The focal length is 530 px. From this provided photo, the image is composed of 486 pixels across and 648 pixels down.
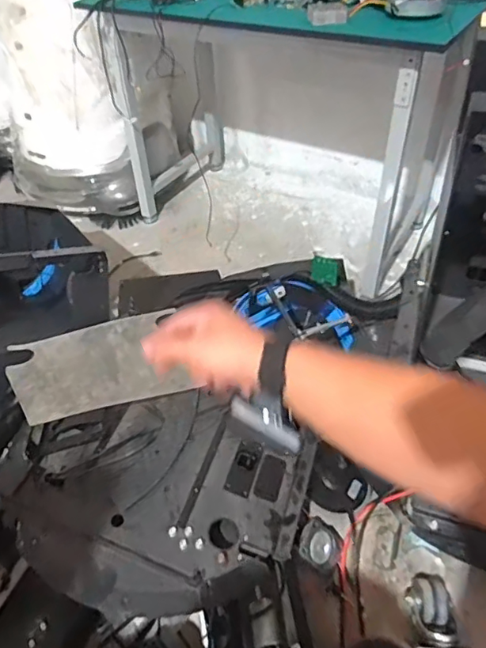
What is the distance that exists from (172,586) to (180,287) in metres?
0.762

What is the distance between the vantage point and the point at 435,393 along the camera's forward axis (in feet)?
1.337

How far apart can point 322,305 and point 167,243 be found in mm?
730

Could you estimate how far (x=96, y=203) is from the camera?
1762 millimetres

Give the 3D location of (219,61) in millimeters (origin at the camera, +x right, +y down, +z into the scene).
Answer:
(-83, -947, 1785)

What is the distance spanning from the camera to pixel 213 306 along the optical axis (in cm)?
54.9

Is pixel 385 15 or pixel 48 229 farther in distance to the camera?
pixel 48 229

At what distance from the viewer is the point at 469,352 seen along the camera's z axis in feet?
3.959

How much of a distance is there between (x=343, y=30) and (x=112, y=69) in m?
0.717

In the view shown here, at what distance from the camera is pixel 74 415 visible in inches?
36.55

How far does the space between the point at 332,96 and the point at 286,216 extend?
17.25 inches

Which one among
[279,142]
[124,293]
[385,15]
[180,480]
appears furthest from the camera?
[279,142]

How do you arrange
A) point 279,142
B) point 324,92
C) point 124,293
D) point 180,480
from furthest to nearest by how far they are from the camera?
1. point 279,142
2. point 324,92
3. point 124,293
4. point 180,480

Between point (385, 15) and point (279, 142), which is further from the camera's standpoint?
point (279, 142)

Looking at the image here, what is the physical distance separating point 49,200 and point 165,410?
1.127m

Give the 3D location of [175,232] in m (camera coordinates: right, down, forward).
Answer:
(-0.237, -0.323, 1.802)

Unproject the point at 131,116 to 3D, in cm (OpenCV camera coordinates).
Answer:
(-33.4, -62.3, 149.9)

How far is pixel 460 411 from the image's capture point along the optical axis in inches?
15.55

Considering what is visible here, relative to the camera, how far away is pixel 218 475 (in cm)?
92.8

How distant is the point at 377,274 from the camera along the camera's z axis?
4.928 ft

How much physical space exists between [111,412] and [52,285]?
57.3cm

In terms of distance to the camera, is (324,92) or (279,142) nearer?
(324,92)

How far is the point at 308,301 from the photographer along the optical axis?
1215 mm
